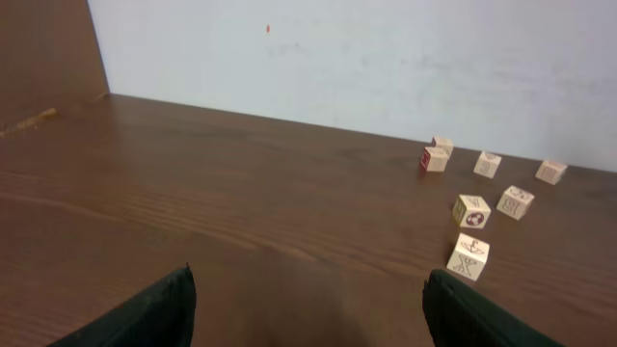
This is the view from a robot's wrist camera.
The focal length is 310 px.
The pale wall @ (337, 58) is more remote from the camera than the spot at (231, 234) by 0.203 metres.
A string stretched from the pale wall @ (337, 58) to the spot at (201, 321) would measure 0.457 metres.
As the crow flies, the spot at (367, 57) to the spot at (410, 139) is 0.174 metres.
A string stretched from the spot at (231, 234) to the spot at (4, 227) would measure 0.235 metres.
